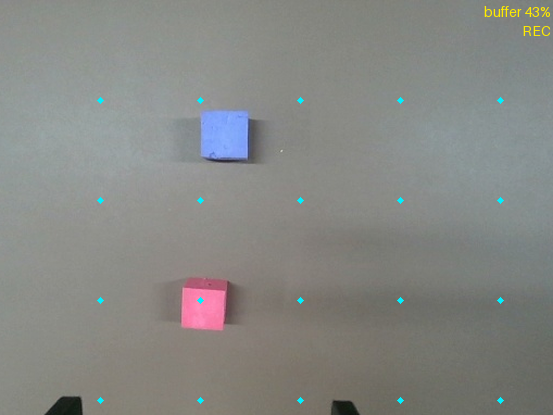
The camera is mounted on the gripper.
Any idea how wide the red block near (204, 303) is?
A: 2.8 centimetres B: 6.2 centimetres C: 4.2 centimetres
B
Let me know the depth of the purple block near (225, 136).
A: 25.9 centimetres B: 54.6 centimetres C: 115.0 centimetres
B
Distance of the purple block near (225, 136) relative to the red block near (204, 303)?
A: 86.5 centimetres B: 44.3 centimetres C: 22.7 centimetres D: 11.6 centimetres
C
